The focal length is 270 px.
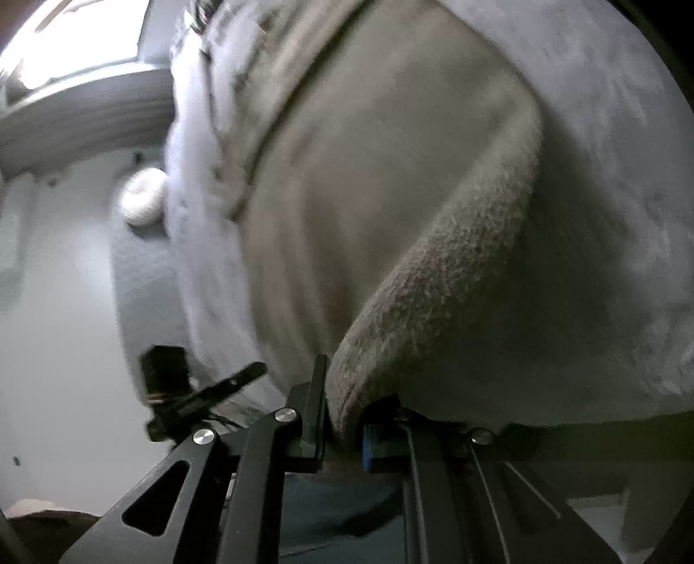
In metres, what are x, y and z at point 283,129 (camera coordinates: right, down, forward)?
(-0.062, -0.177, 0.238)

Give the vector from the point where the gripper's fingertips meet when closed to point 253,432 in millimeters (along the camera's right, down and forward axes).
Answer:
(-29, 5, -57)

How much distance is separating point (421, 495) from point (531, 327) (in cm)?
8.8

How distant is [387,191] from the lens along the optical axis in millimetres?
147

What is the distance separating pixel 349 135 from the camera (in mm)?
162

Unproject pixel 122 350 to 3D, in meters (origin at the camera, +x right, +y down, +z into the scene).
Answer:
(-1.202, 0.290, 1.084)

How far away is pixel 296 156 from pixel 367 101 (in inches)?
4.01

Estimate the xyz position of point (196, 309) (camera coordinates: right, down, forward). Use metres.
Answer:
(-0.555, 0.047, 0.914)

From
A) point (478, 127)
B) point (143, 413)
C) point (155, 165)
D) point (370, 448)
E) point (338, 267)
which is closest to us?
point (370, 448)

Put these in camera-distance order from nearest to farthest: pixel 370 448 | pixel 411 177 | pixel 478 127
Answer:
pixel 370 448 < pixel 478 127 < pixel 411 177

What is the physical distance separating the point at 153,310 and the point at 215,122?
116.0cm

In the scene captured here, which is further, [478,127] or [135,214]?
[135,214]

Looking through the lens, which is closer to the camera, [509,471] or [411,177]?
[509,471]

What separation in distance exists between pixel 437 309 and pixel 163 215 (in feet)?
5.649

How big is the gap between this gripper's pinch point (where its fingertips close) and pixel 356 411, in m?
0.042

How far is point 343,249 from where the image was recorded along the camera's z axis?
0.188 m

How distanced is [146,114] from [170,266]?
1443 mm

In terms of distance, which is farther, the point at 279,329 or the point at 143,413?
the point at 143,413

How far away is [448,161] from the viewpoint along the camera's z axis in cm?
11.1

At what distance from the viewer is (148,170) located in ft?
4.064

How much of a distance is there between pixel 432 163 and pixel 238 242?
1.192 feet

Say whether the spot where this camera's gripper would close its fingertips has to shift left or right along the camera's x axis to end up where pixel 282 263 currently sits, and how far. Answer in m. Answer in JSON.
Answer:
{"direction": "left", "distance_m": 0.065}

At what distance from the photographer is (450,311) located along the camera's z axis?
81 mm

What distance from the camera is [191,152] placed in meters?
0.595

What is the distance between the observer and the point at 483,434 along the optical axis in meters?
0.068

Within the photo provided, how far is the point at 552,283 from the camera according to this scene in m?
0.083

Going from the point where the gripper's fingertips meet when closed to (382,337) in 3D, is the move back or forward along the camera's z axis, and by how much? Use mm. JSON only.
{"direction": "back", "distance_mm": 40}
